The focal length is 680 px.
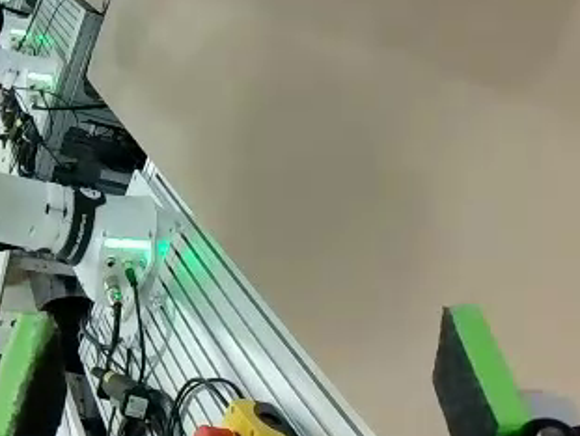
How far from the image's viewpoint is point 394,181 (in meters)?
0.462

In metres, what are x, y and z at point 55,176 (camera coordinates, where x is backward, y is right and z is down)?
(-2.139, -0.774, -0.130)

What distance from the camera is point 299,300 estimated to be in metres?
0.525

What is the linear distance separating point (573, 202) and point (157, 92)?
0.624m

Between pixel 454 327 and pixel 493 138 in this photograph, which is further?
pixel 493 138

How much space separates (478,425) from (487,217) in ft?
0.963

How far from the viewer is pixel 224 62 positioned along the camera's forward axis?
70.6cm

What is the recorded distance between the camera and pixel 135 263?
3.484 feet

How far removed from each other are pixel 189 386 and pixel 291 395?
228 millimetres

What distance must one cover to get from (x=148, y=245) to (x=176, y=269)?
3.30 inches

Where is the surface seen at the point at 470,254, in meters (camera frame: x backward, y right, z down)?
(-0.396, 0.108, 0.023)

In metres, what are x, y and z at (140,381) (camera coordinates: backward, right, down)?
(-1.023, -0.230, 0.258)

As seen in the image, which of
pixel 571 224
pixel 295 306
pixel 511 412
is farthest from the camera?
pixel 295 306

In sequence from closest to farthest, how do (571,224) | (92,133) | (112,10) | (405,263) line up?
(571,224) < (405,263) < (112,10) < (92,133)

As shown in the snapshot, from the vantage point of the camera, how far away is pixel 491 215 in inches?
15.23

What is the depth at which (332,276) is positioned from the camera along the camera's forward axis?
0.497m

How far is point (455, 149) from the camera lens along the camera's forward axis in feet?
1.375

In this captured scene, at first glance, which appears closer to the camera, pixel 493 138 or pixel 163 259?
pixel 493 138

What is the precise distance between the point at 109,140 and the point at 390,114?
2160mm

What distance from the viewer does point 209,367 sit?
0.893 metres

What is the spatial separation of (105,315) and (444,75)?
85.2 cm

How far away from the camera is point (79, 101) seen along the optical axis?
2030 millimetres

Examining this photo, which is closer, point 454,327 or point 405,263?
point 454,327
